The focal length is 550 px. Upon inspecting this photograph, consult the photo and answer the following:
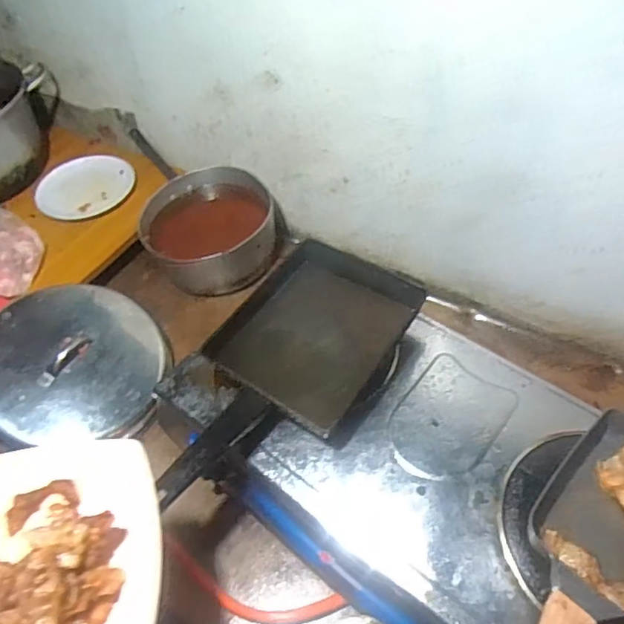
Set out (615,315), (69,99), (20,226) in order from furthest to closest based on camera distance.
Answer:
(69,99) > (20,226) > (615,315)

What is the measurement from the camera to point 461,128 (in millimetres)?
708

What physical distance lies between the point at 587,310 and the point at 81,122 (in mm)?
1043

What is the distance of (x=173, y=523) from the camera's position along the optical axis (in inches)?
28.50

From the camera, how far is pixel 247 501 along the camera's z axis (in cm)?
70.5

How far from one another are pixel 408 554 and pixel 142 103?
2.869 feet

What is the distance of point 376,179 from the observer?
84.0 centimetres

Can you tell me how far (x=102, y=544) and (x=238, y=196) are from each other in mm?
674

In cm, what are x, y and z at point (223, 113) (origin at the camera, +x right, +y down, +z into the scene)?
(-15.1, -33.8, 93.1)

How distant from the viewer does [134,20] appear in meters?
0.881

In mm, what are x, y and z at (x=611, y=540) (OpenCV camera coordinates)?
(306, 233, 559)

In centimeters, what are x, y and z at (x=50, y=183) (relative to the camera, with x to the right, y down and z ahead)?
(-50.3, -24.6, 105.3)

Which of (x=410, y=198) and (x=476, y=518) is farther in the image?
(x=410, y=198)

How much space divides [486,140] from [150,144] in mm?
659

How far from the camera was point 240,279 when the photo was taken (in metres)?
0.939

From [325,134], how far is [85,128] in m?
0.614

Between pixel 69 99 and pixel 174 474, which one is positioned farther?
pixel 69 99

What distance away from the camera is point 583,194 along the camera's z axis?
0.686m

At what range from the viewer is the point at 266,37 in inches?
30.29

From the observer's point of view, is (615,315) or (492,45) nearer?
(492,45)

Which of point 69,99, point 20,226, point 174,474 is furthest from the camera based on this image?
point 69,99

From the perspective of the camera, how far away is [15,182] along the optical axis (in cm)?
103.9

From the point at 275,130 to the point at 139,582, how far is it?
67.7 centimetres
